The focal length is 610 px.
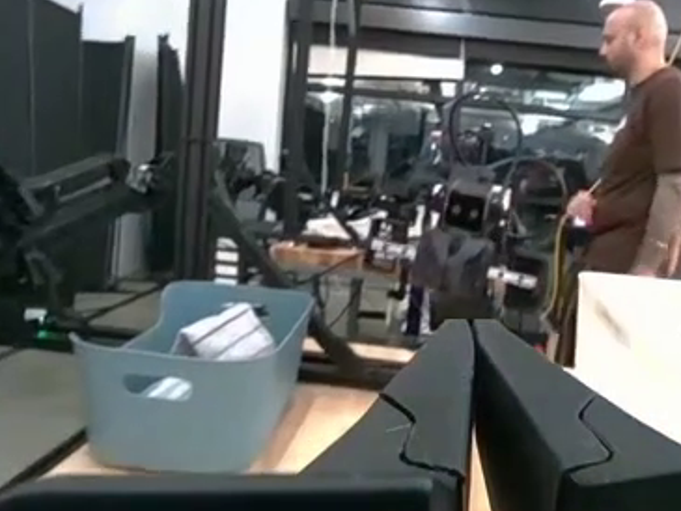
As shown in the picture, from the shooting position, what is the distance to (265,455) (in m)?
0.614

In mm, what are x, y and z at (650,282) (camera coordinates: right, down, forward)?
(280, 25, 519)

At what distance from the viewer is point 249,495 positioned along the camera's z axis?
36 mm

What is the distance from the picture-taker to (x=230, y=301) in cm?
79.3

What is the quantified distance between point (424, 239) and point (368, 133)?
12.013ft

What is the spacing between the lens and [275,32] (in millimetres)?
3917

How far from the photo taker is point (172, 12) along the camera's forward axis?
406.4 cm

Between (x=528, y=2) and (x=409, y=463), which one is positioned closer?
(x=409, y=463)

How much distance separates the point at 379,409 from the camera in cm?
7.2

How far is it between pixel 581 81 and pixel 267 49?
2236mm

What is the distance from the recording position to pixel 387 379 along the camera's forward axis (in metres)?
0.790

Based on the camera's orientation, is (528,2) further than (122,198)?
Yes

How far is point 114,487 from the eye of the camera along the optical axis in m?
0.037

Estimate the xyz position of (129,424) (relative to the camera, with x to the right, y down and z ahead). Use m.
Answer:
(-0.180, 0.146, 0.557)

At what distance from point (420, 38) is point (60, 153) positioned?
2.547 m

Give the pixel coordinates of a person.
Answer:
(642, 159)

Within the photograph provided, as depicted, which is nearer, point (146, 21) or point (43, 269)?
point (43, 269)

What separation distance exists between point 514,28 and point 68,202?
4151 mm
